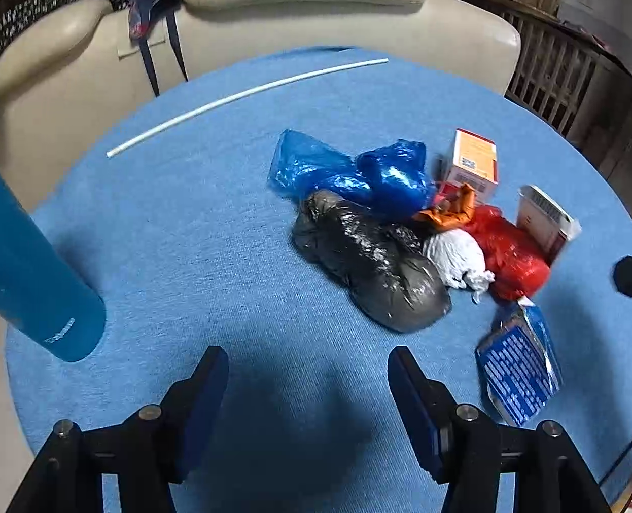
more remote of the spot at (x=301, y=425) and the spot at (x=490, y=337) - The spot at (x=490, y=337).
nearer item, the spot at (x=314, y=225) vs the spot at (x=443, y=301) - The spot at (x=443, y=301).
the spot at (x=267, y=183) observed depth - 10.8 inches.
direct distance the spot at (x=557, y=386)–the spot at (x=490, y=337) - 2.5 inches.
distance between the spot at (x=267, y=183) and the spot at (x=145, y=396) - 7.9 inches.
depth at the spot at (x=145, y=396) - 6.2 inches.
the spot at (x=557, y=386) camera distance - 5.8 inches.
